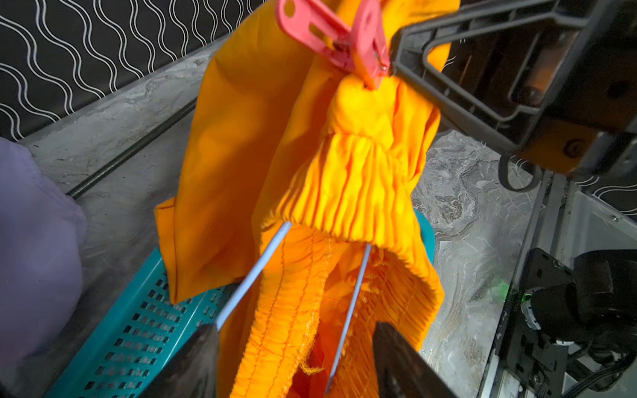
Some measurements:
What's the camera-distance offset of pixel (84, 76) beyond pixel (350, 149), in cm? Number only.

28.3

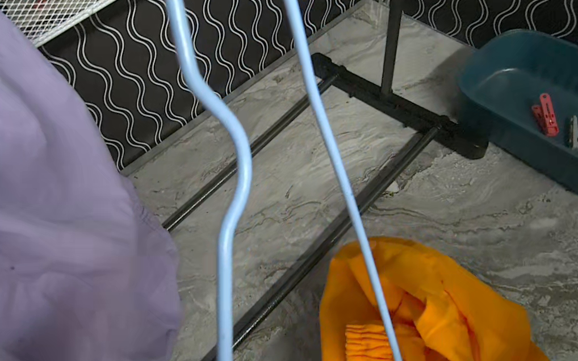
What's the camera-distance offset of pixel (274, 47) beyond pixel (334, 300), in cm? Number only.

37.1

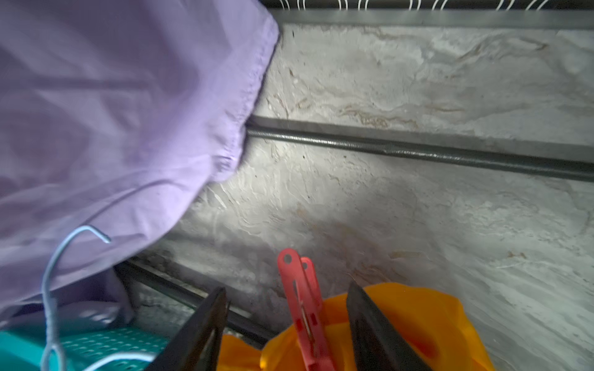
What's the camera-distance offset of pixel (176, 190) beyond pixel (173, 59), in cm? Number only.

4.7

